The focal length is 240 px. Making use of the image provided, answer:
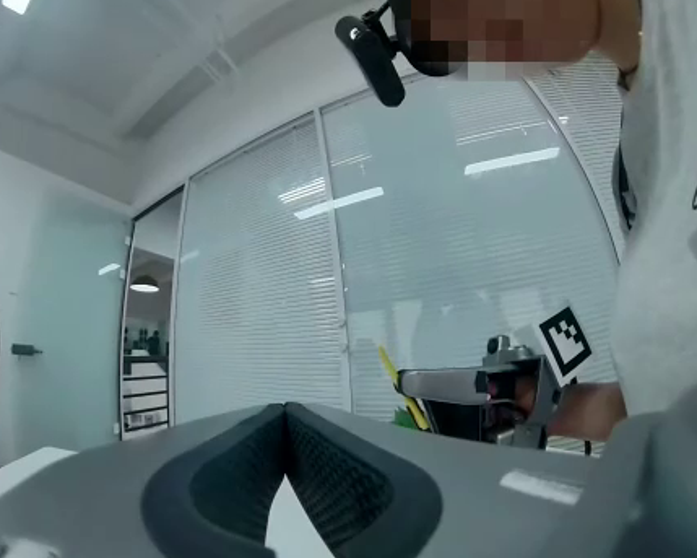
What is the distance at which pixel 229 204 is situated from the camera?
133.9 centimetres

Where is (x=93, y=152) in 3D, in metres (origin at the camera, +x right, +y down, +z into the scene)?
(-2.384, -1.300, 1.418)

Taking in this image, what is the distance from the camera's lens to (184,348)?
1207mm

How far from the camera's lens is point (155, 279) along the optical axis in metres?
1.91

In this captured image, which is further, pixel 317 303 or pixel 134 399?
pixel 134 399

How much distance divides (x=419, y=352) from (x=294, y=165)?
109.7 cm

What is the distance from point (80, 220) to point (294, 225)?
1952mm

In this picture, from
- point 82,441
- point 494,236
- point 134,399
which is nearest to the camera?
point 494,236

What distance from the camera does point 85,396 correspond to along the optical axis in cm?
111.1

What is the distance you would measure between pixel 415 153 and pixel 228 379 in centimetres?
139.5

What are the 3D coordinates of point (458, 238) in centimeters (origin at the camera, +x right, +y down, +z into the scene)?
(42.1, -15.2, 92.7)

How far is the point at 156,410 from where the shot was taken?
6.007 feet

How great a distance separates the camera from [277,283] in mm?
1114

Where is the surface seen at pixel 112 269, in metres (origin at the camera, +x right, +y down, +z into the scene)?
(-2.027, -0.097, 1.526)

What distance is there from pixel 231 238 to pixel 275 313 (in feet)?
1.79

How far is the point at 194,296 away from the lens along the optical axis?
126.8 cm

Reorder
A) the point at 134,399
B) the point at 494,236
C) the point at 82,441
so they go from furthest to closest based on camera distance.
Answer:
the point at 134,399, the point at 82,441, the point at 494,236

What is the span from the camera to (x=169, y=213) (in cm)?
167.6

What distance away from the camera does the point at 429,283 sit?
92.4 centimetres

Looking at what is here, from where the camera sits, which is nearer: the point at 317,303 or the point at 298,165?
the point at 317,303

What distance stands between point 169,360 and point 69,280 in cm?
116.3

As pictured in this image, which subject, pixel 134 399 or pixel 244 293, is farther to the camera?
pixel 134 399

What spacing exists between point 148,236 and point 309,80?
6.268ft
